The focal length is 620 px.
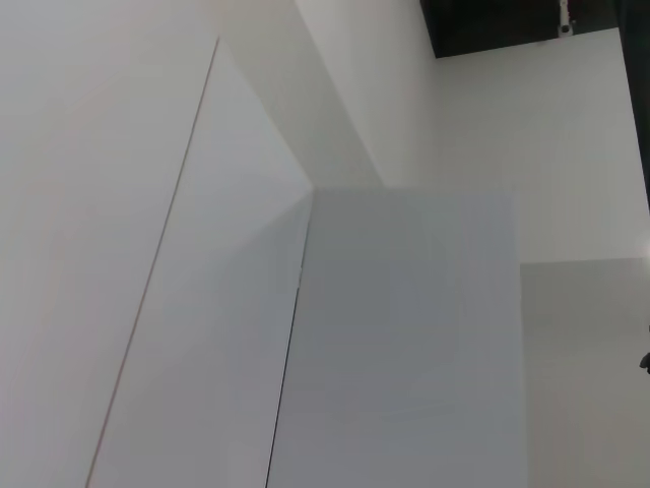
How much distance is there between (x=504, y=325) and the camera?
101.6 cm

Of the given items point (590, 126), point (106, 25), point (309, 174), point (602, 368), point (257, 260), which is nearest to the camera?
point (106, 25)

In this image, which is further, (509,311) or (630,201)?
(630,201)

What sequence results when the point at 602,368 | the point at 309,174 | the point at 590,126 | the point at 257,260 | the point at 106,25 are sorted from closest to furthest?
the point at 106,25
the point at 257,260
the point at 309,174
the point at 602,368
the point at 590,126

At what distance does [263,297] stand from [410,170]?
1.28m

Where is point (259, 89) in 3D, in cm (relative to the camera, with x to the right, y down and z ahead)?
(-10.3, -27.5, 108.8)

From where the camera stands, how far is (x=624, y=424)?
1735 millimetres

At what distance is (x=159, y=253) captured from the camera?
750mm

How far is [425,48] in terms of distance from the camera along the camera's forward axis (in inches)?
102.46

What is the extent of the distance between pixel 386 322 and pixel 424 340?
0.07m

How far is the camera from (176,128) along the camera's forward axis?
0.80m

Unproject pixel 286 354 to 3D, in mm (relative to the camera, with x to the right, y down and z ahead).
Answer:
(-54, 187, 1070)

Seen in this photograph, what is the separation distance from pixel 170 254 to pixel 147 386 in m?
0.16

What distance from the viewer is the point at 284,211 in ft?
3.67

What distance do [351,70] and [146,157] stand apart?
3.251 ft

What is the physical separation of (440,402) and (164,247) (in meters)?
0.49

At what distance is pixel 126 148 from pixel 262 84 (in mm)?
451

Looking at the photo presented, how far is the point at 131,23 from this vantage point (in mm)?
733

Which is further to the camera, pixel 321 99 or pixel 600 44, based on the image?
pixel 600 44

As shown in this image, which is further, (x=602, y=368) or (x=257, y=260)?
(x=602, y=368)

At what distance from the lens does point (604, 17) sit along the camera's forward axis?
8.344 ft

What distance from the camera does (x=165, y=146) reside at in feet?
2.54

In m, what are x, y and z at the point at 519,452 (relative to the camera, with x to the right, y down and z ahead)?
(0.290, 0.298, 0.900)
